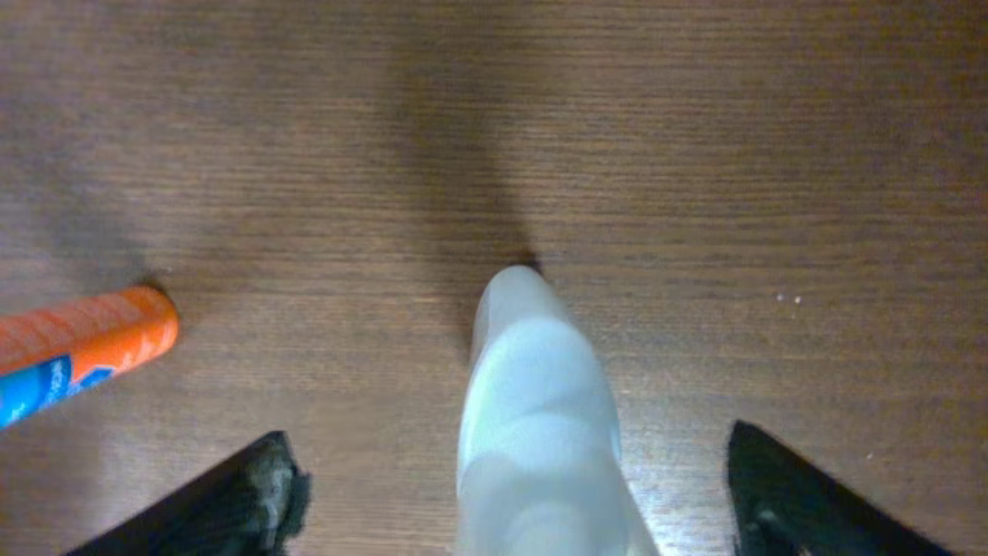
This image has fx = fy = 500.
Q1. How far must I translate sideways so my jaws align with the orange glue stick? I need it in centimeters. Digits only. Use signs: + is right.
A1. -12.0

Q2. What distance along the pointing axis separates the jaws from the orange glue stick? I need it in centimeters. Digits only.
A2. 4.9

